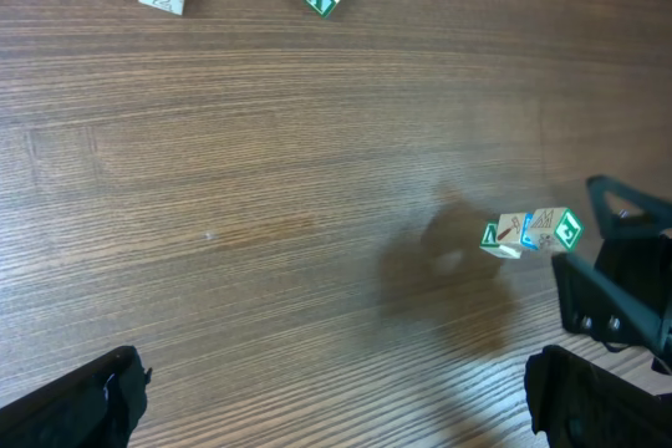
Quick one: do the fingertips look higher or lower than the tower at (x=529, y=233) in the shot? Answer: Lower.
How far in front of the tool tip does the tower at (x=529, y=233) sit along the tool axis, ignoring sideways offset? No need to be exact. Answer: 25 centimetres.
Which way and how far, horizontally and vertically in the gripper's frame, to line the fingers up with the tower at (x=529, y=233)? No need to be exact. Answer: 17 centimetres to the right, 9 centimetres down.
